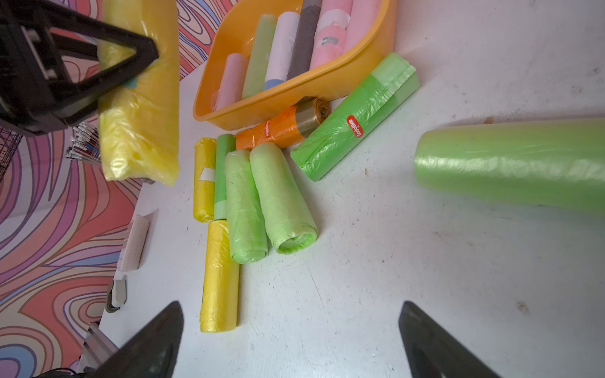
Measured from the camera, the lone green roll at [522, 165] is 0.15 m away.
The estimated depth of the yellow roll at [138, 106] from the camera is 0.18 m.
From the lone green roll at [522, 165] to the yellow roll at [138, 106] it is 0.28 m.
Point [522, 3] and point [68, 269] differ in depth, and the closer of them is point [522, 3].
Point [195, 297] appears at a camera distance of 0.37 m.
